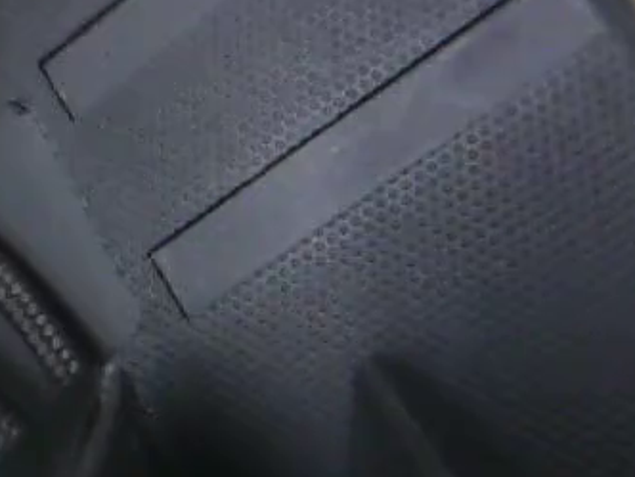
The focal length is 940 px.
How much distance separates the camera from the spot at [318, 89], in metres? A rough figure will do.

0.14

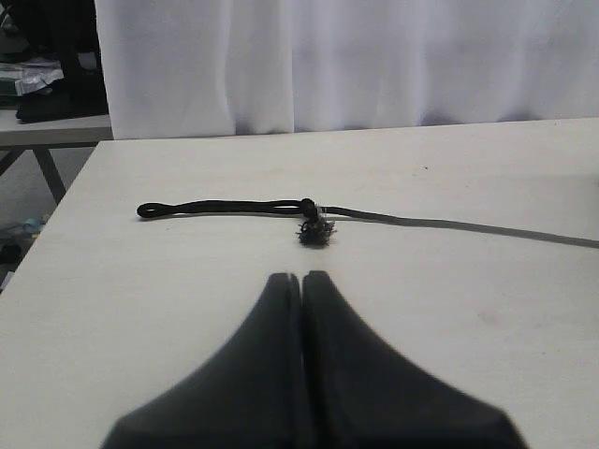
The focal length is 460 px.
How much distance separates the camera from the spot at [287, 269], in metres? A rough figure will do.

0.42

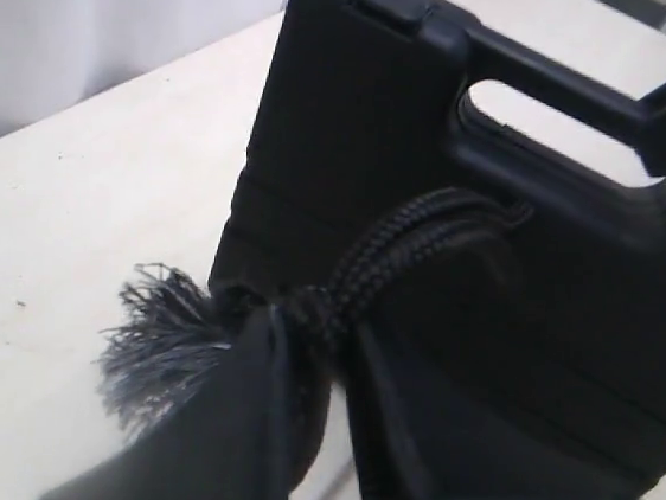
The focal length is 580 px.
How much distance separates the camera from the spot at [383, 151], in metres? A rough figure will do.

0.27

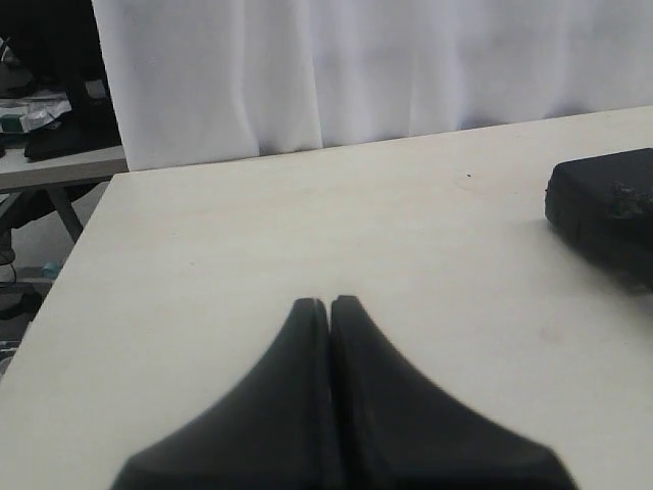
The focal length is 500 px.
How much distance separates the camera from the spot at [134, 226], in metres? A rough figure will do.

0.55

